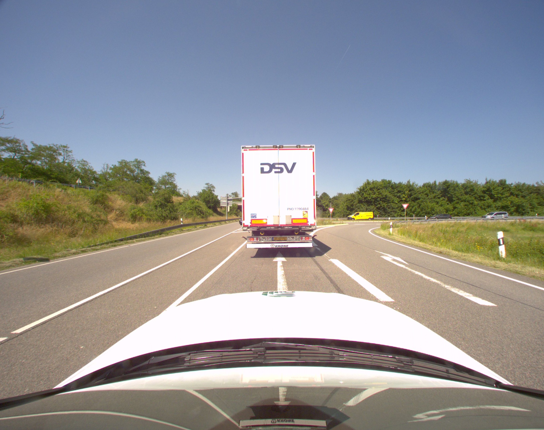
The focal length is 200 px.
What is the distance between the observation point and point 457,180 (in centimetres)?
5344

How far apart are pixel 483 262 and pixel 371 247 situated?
355 centimetres

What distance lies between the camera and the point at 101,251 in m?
9.36

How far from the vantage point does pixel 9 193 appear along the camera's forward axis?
1422cm

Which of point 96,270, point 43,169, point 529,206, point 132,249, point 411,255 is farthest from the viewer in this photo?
point 529,206

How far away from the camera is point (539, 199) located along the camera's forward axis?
4927 cm

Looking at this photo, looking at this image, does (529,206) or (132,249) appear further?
(529,206)

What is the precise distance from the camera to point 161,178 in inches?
3108

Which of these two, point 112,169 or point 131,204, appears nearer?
point 131,204

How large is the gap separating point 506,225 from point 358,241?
37117 mm

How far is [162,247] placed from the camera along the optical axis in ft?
33.2

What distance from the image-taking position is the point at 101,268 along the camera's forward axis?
6079 millimetres

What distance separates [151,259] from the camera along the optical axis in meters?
7.41

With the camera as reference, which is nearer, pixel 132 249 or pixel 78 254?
pixel 78 254

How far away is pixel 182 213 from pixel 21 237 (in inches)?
945

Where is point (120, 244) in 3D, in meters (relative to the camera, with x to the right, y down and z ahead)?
(-8.37, 1.65, 10.99)

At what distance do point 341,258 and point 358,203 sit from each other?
1993 inches

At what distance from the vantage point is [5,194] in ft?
45.8

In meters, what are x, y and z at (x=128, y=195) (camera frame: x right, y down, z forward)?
(-18.70, -2.22, 25.77)

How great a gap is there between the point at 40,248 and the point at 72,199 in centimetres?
1121

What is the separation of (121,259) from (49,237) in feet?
27.8

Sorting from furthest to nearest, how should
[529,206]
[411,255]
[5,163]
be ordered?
[529,206], [5,163], [411,255]

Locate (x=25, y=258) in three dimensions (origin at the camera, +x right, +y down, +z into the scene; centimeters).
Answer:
(-883, 155, 717)
